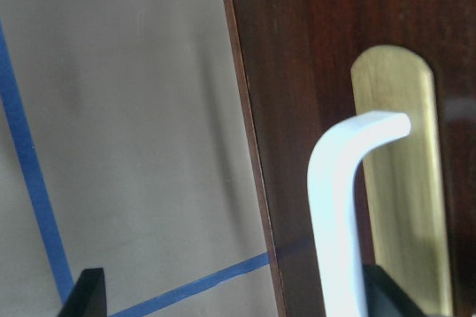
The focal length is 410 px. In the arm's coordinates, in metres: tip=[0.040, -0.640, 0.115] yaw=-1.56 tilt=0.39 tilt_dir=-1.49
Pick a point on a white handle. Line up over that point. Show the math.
White handle: at (337, 155)
Where the gripper would land: (146, 201)
Offset right in the image ≈ 0.023 m
Offset up in the image ≈ 0.050 m
Image right, in the arm's axes = (cos(yaw), sin(yaw)) = (cos(-1.56), sin(-1.56)) = (0.011, -1.000)
Image up, in the arm's axes = (-sin(yaw), cos(yaw)) = (1.000, 0.011)
Move = offset right × image right + offset up × image up = 0.023 × (0.011, -1.000) + 0.050 × (1.000, 0.011) = (0.050, -0.022) m
New position = tip + move = (0.040, -0.640) + (0.050, -0.022) = (0.090, -0.662) m
Length of the move = √(0.050² + (-0.022)²) = 0.055 m
Lined up before moving (within 0.02 m)? 0.055 ≥ 0.02, so no
